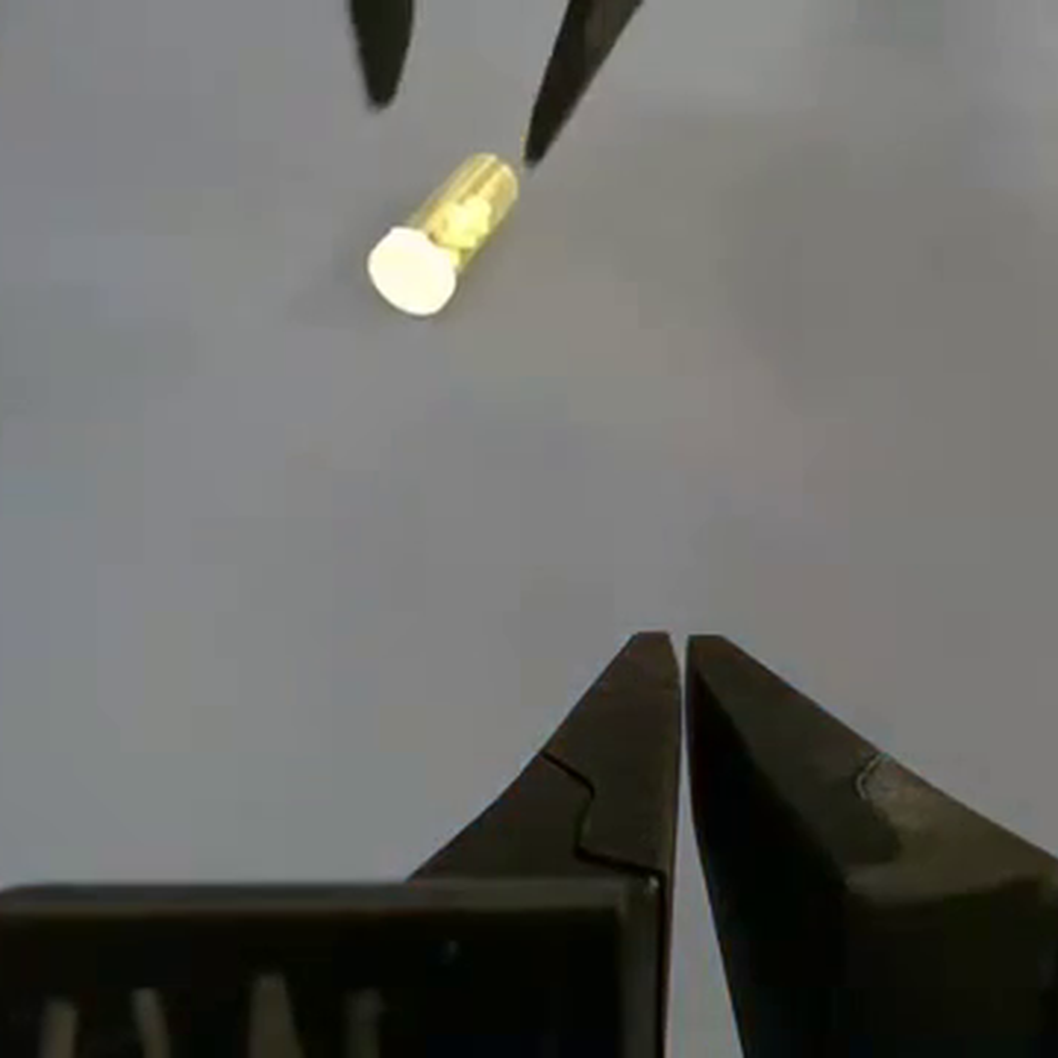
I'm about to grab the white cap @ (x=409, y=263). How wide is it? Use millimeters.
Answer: around 26 mm
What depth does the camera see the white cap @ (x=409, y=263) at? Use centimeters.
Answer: around 29.4 cm
